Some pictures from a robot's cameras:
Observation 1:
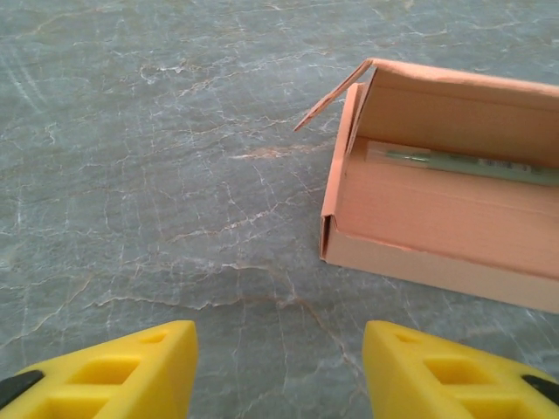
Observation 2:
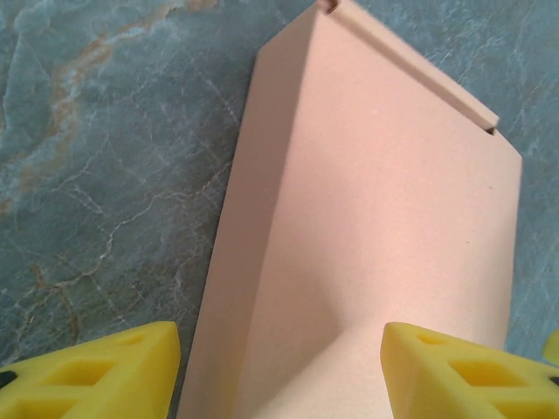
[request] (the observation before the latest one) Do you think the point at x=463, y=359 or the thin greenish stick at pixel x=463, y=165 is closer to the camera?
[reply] The point at x=463, y=359.
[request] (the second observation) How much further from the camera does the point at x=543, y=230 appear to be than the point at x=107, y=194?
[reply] 6.8 inches.
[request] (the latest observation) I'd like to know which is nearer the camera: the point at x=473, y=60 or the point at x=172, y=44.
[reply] The point at x=172, y=44.
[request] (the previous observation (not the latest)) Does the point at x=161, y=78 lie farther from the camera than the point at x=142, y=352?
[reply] Yes.
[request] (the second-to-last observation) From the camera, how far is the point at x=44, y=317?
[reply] 6.6 inches.
